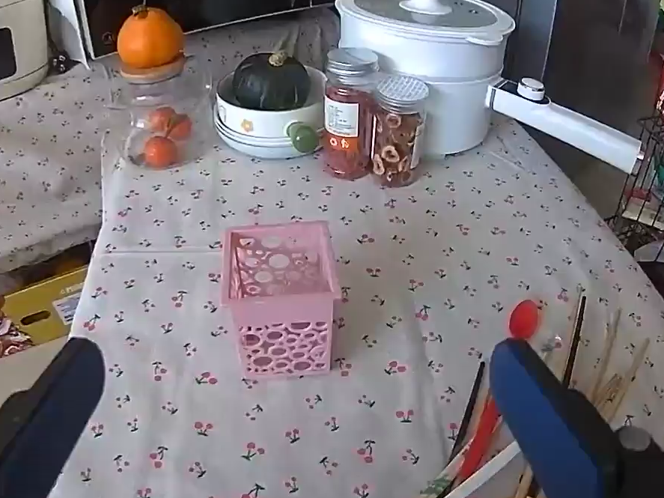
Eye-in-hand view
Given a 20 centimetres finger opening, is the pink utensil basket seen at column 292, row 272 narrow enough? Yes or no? Yes.
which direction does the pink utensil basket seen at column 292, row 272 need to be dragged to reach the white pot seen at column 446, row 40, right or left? Right.
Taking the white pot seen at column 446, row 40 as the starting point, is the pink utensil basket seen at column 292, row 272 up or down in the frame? Down.
